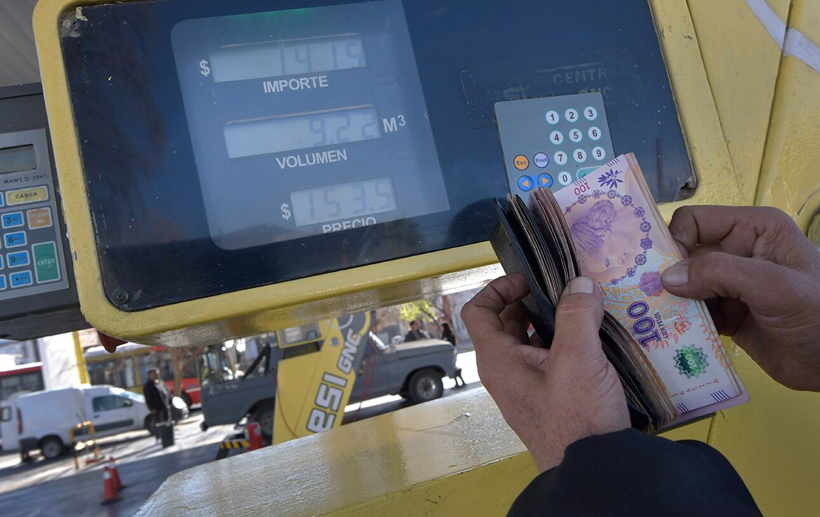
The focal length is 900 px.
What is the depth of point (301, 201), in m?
0.593
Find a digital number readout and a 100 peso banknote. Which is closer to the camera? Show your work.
Digital number readout: pixel (287, 57), depth ≈ 60.7 cm
100 peso banknote: pixel (639, 289), depth ≈ 51.9 cm
Compare the depths: 51.9 < 60.7
Closer: 100 peso banknote
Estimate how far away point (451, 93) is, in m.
0.625
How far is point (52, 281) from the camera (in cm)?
61.1
